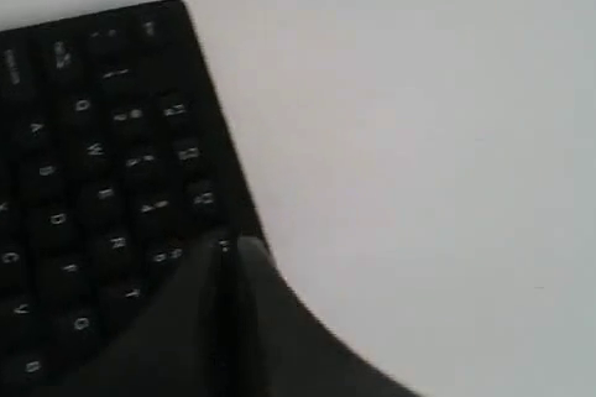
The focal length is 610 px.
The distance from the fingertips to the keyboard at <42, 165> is 0.13 meters.
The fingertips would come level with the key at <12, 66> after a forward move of 0.14 meters.
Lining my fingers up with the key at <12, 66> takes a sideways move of 0.08 meters left.
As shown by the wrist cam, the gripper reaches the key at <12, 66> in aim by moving up.
